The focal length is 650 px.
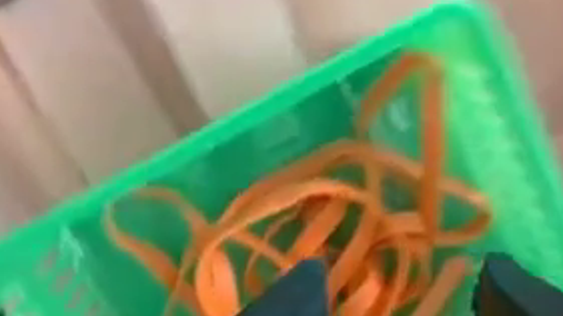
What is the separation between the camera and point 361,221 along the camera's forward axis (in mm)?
196

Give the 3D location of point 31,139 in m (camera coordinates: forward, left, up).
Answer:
(0.208, 0.076, 0.006)

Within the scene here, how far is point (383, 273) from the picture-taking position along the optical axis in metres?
0.20

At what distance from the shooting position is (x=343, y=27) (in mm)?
195

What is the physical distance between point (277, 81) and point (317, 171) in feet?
0.10

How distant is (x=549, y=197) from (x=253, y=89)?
0.306 ft

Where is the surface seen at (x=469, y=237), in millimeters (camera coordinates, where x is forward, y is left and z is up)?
(206, -61, -26)

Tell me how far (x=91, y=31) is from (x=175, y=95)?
0.098 ft

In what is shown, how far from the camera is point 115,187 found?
0.16 meters

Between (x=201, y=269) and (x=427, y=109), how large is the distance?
0.270ft

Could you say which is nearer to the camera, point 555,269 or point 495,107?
point 495,107

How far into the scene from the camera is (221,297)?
0.20 metres

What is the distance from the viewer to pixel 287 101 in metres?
0.15

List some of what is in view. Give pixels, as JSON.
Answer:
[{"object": "small green plastic mesh basket", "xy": [497, 113]}]

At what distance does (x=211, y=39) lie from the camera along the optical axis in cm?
19.7

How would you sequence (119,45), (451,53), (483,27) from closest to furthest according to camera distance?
(483,27) < (451,53) < (119,45)

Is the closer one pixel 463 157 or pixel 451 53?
pixel 451 53

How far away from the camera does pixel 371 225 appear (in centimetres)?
19.3
